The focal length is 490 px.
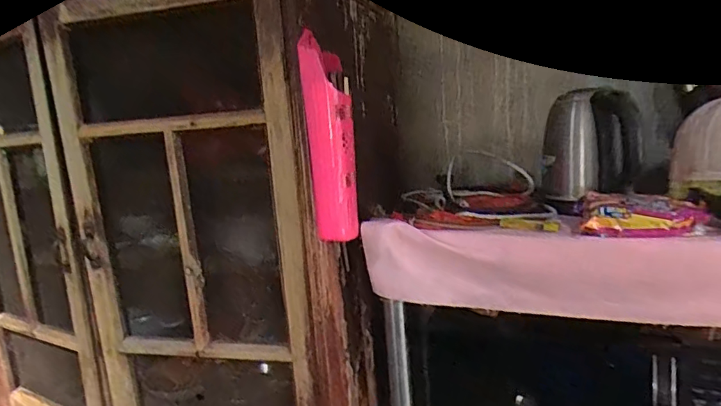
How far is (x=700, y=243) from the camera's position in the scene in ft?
2.053

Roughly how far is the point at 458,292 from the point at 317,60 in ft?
1.266

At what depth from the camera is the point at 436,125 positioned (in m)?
1.144

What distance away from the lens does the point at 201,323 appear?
2.790 ft

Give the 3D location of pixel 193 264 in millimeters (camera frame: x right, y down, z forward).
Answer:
(-280, 104, 826)

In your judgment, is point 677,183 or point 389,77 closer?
point 677,183

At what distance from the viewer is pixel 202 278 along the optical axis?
2.815 ft

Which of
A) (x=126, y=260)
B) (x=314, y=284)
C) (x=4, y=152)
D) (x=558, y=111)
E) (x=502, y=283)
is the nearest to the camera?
(x=502, y=283)

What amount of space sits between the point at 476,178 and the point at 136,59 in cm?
73.3

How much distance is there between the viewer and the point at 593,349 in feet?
2.863

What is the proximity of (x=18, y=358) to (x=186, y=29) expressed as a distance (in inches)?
34.73

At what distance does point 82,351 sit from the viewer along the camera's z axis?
2.983 feet

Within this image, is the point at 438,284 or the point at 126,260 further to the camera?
the point at 126,260

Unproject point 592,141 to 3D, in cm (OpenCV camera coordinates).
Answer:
(38.0, -10.1, 80.8)

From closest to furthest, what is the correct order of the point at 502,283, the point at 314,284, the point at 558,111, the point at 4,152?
the point at 502,283
the point at 314,284
the point at 558,111
the point at 4,152

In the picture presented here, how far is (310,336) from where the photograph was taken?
0.801 meters

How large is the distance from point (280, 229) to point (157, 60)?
1.366ft

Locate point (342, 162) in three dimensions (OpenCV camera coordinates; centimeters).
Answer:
(-2.7, -6.0, 73.2)

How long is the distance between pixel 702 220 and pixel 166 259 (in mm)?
1085

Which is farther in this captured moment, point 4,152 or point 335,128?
point 4,152

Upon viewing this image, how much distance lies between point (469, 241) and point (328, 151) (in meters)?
0.242

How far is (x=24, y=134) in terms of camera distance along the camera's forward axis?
3.957ft

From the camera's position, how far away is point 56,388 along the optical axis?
127.5 cm
